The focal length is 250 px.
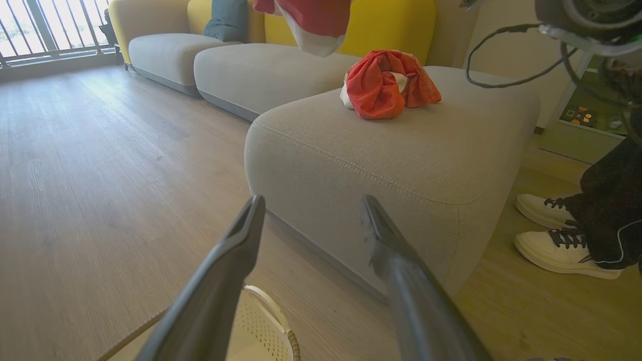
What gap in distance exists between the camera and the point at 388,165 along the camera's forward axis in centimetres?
41.6

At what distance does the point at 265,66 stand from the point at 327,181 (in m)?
0.87

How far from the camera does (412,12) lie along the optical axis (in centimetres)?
115.6

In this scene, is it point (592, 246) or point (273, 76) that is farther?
point (273, 76)

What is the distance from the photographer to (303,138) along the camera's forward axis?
0.52 m

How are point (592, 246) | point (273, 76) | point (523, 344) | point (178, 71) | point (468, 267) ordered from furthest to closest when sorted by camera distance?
point (178, 71) → point (273, 76) → point (592, 246) → point (523, 344) → point (468, 267)

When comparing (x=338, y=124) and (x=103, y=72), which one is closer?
(x=338, y=124)

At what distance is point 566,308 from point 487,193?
0.49 m

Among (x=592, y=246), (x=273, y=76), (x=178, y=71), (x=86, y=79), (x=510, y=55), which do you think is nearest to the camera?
(x=592, y=246)

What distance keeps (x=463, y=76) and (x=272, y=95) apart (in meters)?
0.80

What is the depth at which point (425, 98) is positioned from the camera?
559mm

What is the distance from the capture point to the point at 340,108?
1.923 ft

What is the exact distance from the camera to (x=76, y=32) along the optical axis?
242.6 centimetres

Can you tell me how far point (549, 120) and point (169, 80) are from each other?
237.0 cm

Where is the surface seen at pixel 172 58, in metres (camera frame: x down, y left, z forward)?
(-0.756, 0.969, 1.598)

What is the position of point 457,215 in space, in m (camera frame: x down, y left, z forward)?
(0.063, -0.204, 0.362)

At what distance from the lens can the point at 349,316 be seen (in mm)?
548

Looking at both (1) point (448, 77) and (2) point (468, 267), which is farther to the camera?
(1) point (448, 77)

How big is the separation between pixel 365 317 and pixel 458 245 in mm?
299

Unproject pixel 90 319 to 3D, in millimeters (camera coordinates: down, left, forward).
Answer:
(323, 506, 516)

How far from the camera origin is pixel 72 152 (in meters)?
1.09

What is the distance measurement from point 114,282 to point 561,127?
1.92m

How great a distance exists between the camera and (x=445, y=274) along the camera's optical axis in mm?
390
